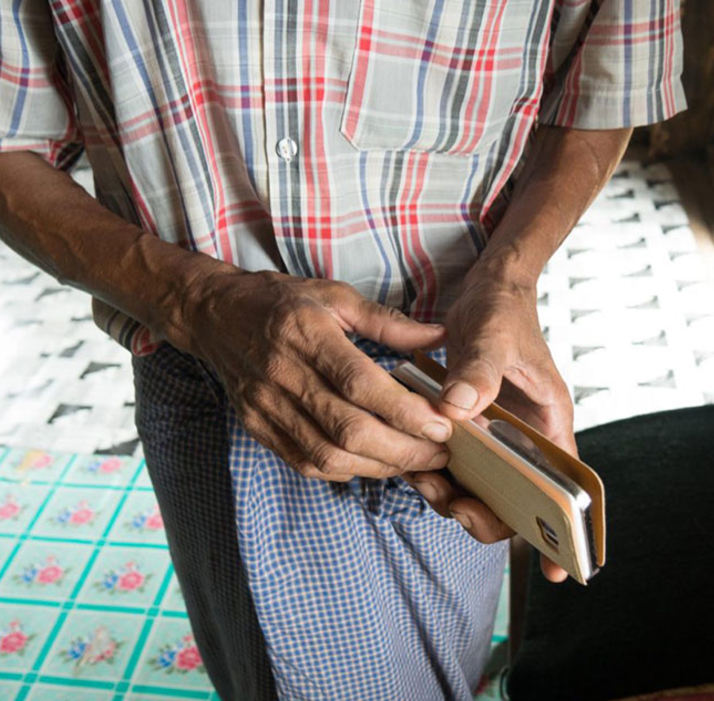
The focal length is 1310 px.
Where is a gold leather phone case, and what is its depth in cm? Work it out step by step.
Location: (530, 487)
Edge pixels: (415, 362), (603, 560)
Apparent span = √((603 - 415)² + (560 - 362)²) = 273 px
Real span ≈ 14.0 cm
Distance = focal length × real span / apparent span = 1310 × 14.0 / 273 = 67.2 cm
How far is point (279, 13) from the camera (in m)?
0.730
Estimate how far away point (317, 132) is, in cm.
76.1
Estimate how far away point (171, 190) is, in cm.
79.2
